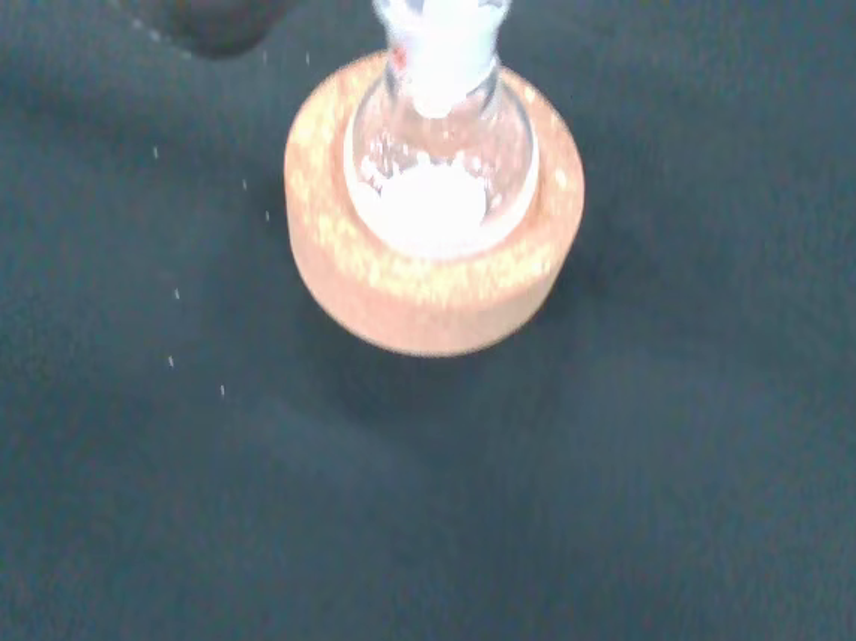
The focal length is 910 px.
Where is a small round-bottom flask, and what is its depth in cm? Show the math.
Pixel: (439, 160)
Endpoints: (347, 129), (532, 129)
Span in the image = 532 - 347 = 185 px
Actual span ≈ 4.7 cm
Distance = focal length · actual span / span in the image = 910 · 4.7 / 185 = 23.1 cm
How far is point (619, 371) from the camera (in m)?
0.256
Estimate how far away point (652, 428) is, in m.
0.250
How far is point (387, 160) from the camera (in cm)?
22.3
